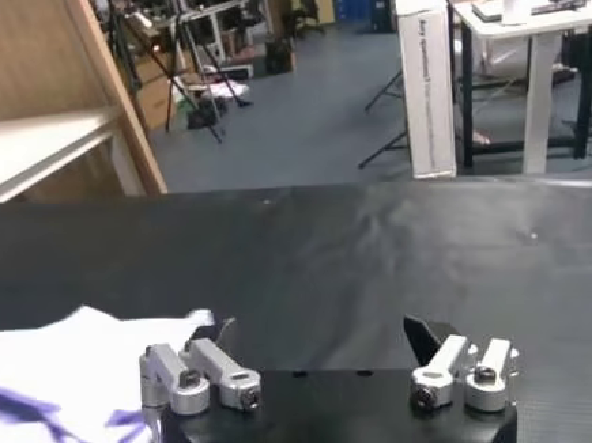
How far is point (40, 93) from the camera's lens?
5.059 feet

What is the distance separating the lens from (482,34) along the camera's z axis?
3.514 ft

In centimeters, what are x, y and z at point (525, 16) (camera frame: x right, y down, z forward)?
(55.3, -49.1, 106.3)

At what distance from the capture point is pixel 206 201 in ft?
1.88

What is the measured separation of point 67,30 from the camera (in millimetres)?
1429

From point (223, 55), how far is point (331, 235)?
5.36 m

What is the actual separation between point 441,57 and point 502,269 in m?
0.85

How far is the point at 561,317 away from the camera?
11.95 inches

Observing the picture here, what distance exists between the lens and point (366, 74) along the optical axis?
13.801 feet

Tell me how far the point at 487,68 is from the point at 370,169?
1.55m

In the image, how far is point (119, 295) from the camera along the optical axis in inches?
17.09

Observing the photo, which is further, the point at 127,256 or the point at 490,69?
the point at 490,69

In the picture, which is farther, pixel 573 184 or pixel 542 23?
pixel 542 23

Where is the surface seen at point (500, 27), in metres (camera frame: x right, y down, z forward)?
(0.498, -0.472, 1.080)

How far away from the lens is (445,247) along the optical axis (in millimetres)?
394

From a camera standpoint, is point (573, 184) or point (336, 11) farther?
point (336, 11)

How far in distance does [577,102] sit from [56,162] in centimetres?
271.6

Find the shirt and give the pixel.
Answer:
(12,371)
